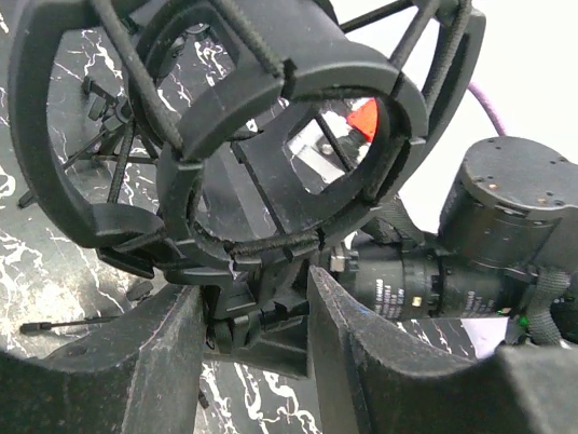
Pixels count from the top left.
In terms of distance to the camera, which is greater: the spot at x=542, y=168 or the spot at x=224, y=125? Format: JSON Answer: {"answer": "spot at x=542, y=168"}
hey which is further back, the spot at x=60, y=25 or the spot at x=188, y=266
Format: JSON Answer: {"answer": "spot at x=188, y=266"}
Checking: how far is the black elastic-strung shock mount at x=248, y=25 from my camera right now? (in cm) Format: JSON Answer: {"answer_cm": 7.2}
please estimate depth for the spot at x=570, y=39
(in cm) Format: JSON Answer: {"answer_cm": 57.5}
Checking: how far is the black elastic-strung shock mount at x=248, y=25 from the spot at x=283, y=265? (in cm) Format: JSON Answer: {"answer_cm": 7.7}
